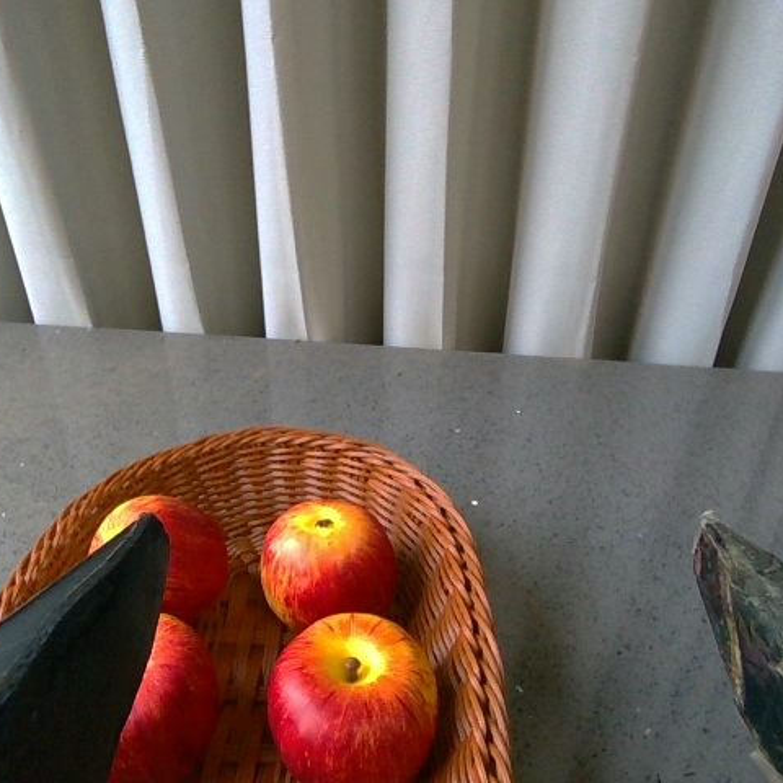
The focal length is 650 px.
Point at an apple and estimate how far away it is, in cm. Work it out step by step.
Position in the image: (351, 694)
Edge pixels: (268, 698), (436, 698)
Span in the image = 436 - 268 = 168 px
Real span: about 6.8 cm
Depth = focal length * real span / span in the image = 650 * 6.8 / 168 = 26.3 cm
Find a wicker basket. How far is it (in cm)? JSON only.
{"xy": [245, 473], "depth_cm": 42.6}
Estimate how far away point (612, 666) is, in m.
0.362
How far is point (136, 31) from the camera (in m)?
0.531
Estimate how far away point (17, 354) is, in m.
0.678
